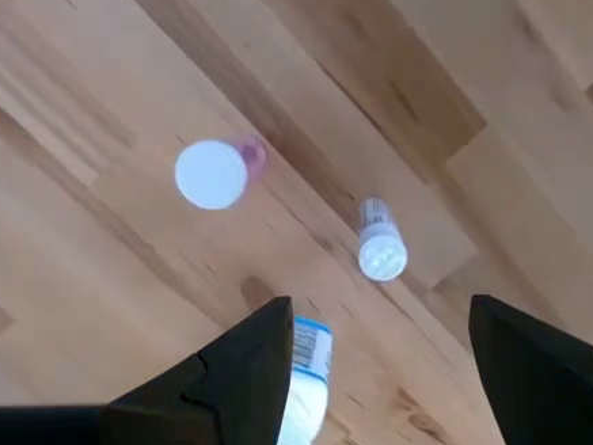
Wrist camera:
Is the gripper going to be short of the round white cap located at (209, 164) even after moving 0.039 m in the direction it points? (Y/N) Y
lateral offset of the round white cap located at (209, 164) from the gripper fingers (metres)? left 0.062 m
Say how far the tool tip is from the white bottle located at (381, 243). I need it in metres. about 0.056 m
In the gripper's own coordinates, how far up or down is the round white cap located at (209, 164) from its approach axis (metres)? up 0.023 m
